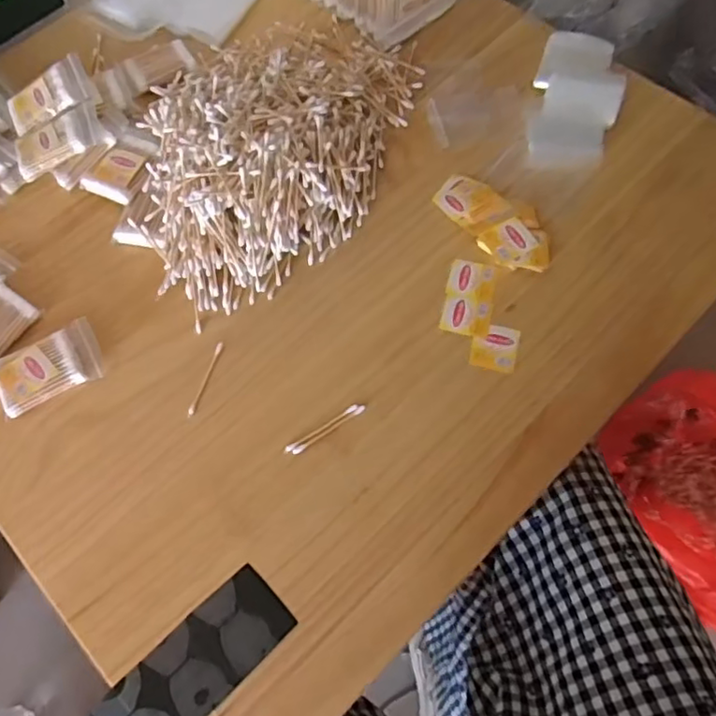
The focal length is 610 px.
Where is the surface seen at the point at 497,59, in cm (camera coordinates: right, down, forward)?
(15.8, -34.5, 73.0)

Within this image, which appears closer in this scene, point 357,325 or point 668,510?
point 357,325

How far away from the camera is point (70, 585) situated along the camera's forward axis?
46.1cm

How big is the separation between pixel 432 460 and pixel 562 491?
5.32 inches

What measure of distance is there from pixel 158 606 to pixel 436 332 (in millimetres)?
333

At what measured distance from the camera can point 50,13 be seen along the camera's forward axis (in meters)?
0.730

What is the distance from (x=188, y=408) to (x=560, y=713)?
1.254ft

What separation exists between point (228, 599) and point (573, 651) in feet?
0.899

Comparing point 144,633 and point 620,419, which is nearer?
point 144,633

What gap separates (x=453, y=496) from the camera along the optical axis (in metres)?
0.500

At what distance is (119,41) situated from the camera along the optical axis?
71.7cm

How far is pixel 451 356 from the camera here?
1.843 ft

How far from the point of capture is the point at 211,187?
1.821 feet

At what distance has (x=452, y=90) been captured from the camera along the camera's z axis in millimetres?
707

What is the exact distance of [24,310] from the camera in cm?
55.1

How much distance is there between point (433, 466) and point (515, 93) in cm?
45.1

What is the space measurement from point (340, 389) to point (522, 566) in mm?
229

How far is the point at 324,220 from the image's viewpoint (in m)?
0.606

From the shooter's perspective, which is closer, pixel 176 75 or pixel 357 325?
pixel 357 325

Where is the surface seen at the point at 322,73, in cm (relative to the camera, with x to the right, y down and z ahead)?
(-4.1, -30.4, 66.1)

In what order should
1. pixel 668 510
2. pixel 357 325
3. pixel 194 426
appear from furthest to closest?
pixel 668 510
pixel 357 325
pixel 194 426

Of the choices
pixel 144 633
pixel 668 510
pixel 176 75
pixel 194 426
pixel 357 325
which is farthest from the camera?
pixel 668 510

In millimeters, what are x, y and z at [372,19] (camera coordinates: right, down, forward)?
(14, -396, 728)
